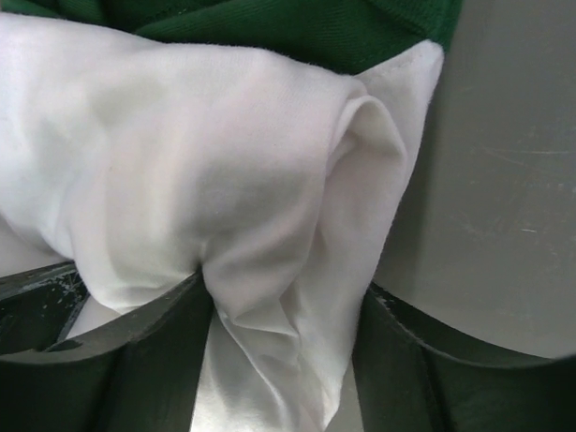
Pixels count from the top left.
Input: In three-dimensional space, how far apart are the surface at column 60, row 321 and the surface at column 80, row 148 in cm? Leave out the unit.
Output: 7.5
Input: Would you say the surface at column 567, row 156 lies more than 20 cm from where the camera is?
Output: no
Input: Who's closer to the camera, the surface at column 352, row 397 or the surface at column 534, row 83?
Output: surface at column 534, row 83
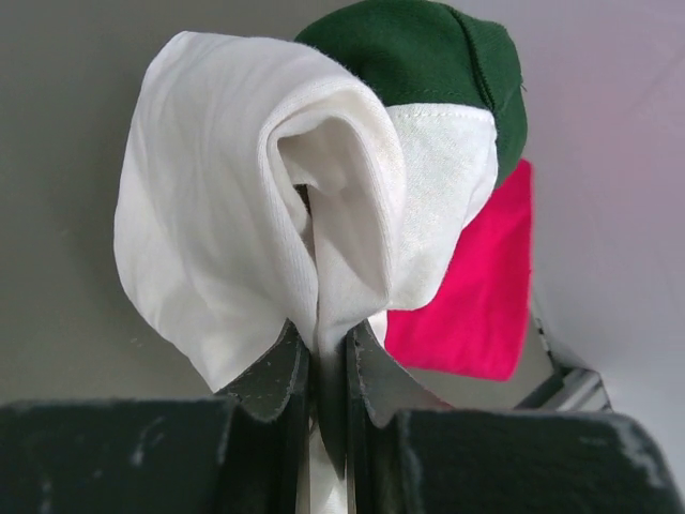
Input: In three-dimensional space, how far apart are the surface at column 452, row 401 and the surface at column 77, row 341 in cm? Leave out the unit.
Output: 31.9
Input: Would you say the surface at column 77, row 341 lies more than 60 cm from where the camera is?
Output: no
Input: Who's closer to the camera, the surface at column 585, row 311 or the surface at column 290, row 152?
Output: surface at column 290, row 152
